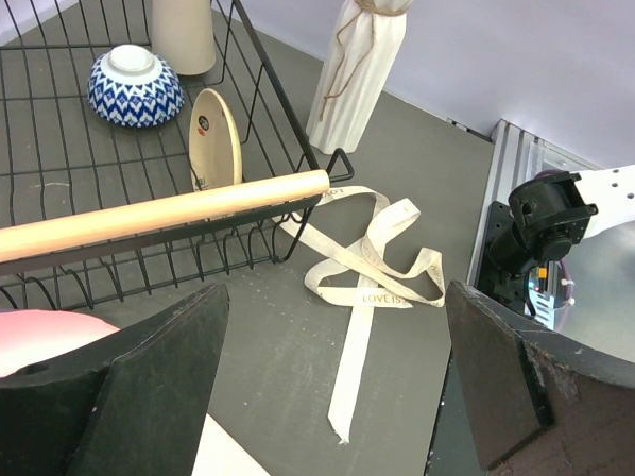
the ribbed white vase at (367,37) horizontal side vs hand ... right
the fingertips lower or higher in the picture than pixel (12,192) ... lower
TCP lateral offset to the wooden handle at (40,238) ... left: 17 cm
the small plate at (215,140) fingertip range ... 35 cm
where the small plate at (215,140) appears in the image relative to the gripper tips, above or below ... above
